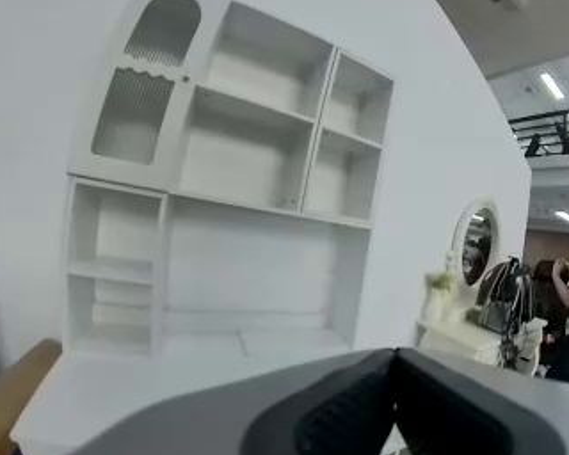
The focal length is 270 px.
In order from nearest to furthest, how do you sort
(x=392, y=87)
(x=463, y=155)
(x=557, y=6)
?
(x=392, y=87) → (x=463, y=155) → (x=557, y=6)

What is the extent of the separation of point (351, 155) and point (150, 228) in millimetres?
849

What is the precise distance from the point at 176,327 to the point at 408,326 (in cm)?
115.8

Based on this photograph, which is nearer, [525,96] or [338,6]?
[338,6]

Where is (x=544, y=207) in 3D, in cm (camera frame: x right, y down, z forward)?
(528.1, -43.1, 380.0)

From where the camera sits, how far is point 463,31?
369.1 centimetres

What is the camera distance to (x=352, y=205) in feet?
3.609

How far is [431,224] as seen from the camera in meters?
1.356

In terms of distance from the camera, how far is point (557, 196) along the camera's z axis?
3.429m

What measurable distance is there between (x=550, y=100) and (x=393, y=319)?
5573mm

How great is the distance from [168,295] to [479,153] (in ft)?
6.310

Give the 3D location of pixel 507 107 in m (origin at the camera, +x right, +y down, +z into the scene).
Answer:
(4.443, -2.639, 3.987)

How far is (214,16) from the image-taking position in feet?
2.432

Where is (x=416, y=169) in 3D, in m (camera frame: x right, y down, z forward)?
(0.687, -0.317, 1.291)

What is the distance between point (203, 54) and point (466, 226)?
5.251ft

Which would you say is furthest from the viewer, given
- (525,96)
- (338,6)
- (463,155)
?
(525,96)

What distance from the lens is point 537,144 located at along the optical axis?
10.770ft

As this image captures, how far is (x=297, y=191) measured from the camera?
2.977 ft

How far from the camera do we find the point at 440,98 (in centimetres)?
129.8

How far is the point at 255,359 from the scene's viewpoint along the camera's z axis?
89.5 centimetres

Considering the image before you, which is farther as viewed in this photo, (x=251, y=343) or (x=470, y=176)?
(x=470, y=176)

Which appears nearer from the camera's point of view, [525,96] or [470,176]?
[470,176]

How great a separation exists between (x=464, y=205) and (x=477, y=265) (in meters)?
0.497
